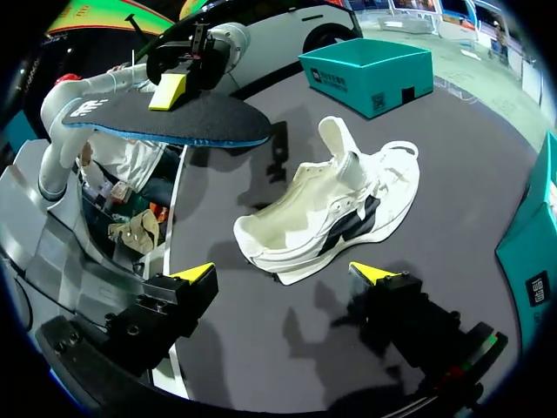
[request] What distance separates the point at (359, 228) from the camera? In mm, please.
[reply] That's 219 mm.
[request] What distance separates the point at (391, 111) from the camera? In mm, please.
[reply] That's 374 mm.
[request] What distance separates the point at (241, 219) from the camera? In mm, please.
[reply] That's 200 mm.
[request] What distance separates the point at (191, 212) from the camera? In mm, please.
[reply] That's 472 mm.
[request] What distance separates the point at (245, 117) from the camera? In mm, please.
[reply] That's 150 mm.
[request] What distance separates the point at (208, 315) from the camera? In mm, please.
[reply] That's 275 mm.
